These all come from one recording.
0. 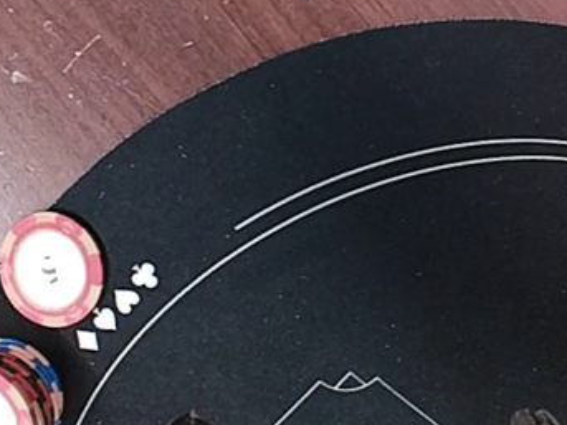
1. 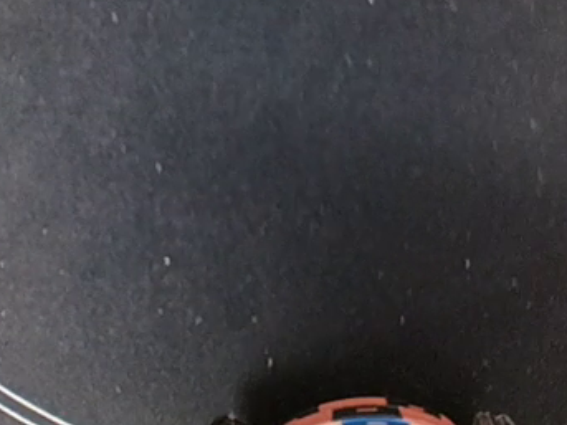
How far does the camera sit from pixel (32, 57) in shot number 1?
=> 8.2 cm
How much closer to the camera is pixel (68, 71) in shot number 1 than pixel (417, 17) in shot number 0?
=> 10.7 cm
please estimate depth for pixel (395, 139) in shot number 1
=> 7.9 cm
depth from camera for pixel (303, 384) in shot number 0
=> 19.0 cm
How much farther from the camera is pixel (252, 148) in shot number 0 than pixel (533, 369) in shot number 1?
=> 9.4 cm
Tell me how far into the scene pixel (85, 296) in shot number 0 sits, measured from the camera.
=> 18.4 cm
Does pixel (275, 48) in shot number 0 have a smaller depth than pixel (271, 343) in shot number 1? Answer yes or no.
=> no
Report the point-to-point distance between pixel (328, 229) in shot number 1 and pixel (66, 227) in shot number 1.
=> 4.5 cm
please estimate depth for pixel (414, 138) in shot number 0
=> 18.8 cm
